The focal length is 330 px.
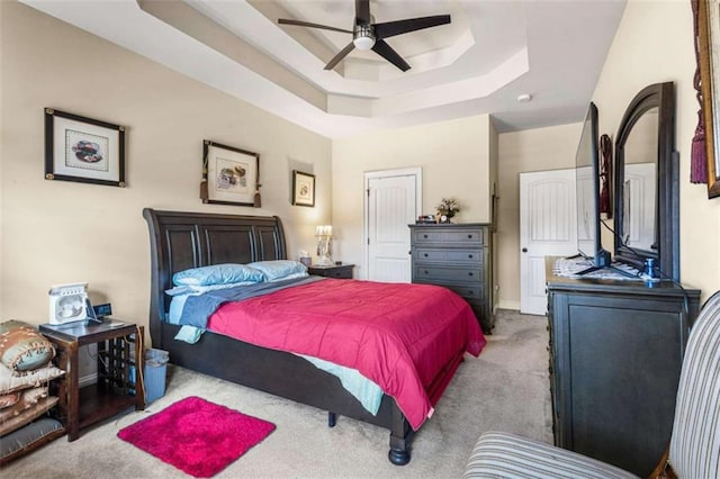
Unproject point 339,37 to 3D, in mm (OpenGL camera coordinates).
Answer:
(-209, 2032, -3361)

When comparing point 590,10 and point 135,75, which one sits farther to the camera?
point 135,75

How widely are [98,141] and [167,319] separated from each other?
1544mm

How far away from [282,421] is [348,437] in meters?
0.46

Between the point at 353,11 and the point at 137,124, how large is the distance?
2.16m

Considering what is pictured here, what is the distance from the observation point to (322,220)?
209 inches

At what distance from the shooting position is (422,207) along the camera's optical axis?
4863 mm

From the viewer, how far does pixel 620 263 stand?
7.01 feet

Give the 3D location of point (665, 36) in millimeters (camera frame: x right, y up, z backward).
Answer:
(1483, 986, -1622)

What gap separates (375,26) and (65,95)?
2351mm

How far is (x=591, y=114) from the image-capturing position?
7.02ft

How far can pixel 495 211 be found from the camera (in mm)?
5031

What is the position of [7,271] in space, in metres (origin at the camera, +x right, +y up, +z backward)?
(-2.31, -0.21, -2.18)

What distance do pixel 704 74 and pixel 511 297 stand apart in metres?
4.58

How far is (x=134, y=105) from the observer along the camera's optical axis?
2.89 m

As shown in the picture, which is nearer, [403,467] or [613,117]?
[403,467]

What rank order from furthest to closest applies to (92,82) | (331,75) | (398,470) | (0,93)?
(331,75) → (92,82) → (0,93) → (398,470)

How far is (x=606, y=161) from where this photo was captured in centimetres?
266

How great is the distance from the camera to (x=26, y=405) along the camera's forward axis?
6.05 feet

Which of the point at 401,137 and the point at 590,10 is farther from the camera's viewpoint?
the point at 401,137

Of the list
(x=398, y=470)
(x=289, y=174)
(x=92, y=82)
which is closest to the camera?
(x=398, y=470)

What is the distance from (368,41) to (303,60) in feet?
3.83

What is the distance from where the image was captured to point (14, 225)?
2215mm
